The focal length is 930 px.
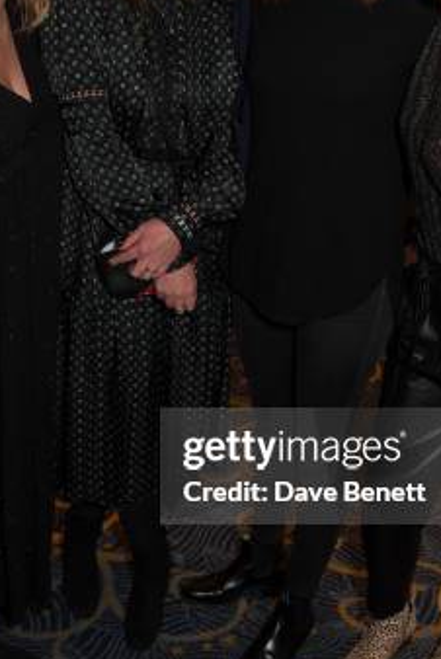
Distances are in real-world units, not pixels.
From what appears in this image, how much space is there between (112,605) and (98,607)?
0.12ft

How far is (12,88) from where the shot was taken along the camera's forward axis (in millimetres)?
1732

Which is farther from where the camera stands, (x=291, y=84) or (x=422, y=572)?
(x=422, y=572)

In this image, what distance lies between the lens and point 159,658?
229 cm

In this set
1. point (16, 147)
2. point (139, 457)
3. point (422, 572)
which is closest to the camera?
point (16, 147)

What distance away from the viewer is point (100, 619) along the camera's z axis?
2405 mm

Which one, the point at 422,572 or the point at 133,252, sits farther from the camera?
the point at 422,572

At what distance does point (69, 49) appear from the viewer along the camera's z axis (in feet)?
5.84

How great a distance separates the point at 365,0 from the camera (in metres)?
1.78

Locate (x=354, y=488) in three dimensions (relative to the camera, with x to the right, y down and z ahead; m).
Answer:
(0.31, 0.36, 2.17)

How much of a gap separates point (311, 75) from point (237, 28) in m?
0.21

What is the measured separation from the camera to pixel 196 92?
1848 mm

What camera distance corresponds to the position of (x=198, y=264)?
201 cm

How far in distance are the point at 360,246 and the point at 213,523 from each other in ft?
4.04

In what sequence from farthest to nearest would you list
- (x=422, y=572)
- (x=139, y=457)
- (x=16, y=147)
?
(x=422, y=572), (x=139, y=457), (x=16, y=147)

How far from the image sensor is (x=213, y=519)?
9.28 feet

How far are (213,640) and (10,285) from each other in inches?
41.9

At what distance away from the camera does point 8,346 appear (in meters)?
1.89

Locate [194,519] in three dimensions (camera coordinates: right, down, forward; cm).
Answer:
(-8, 56, 283)

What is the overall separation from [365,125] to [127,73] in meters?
0.48

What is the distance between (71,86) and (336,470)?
1035 millimetres

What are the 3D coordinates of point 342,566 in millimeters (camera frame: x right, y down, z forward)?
(346, 667, 2682)
